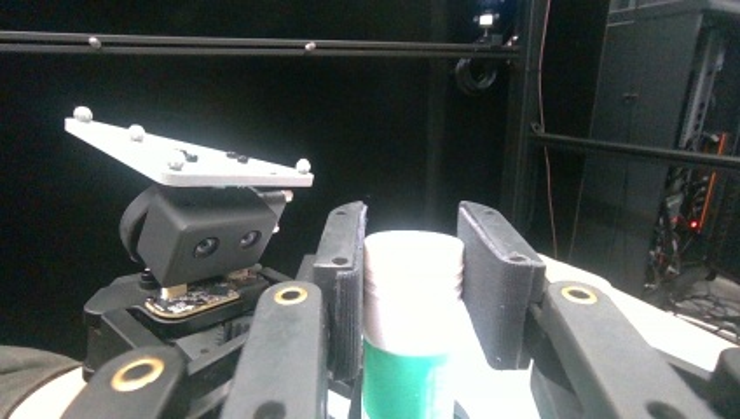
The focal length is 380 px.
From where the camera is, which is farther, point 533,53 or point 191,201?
point 533,53

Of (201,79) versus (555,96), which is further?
(555,96)

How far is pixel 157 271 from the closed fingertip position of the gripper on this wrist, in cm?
8.5

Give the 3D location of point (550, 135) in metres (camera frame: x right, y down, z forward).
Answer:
(0.634, -0.260, 1.328)

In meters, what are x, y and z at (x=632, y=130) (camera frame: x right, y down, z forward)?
(0.919, -0.278, 1.318)

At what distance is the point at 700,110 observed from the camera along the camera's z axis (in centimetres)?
162.6

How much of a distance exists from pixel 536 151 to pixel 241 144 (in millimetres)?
1034

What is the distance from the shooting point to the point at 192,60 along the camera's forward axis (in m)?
0.93

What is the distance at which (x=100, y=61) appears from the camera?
33.60 inches

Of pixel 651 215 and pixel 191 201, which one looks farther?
pixel 651 215

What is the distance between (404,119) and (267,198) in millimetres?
1127

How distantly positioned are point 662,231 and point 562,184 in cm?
52.9

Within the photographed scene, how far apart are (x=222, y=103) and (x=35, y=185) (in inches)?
18.19

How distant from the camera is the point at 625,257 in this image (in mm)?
1437

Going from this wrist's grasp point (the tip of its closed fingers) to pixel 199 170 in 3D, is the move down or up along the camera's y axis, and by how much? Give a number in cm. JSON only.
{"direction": "up", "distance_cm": 2.0}

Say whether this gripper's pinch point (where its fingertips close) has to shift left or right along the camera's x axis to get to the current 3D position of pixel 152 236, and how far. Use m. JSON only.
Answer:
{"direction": "left", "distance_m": 0.083}

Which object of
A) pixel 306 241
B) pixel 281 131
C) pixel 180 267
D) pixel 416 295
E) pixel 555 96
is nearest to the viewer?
pixel 416 295

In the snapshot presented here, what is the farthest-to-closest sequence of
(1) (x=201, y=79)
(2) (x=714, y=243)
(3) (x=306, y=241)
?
(2) (x=714, y=243) → (3) (x=306, y=241) → (1) (x=201, y=79)

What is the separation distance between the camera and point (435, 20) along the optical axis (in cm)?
118.3

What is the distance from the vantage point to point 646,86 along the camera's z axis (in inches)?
49.76

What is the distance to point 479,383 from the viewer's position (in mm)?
344

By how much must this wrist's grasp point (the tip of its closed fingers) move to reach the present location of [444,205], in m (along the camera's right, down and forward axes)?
(0.263, -0.022, 1.287)

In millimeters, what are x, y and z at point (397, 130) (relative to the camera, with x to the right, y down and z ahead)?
(87, -257, 1231)

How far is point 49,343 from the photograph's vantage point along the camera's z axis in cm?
95.1

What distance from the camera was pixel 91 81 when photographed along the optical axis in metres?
0.86

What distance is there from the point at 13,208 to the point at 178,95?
1.482 feet

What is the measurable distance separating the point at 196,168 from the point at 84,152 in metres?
0.99
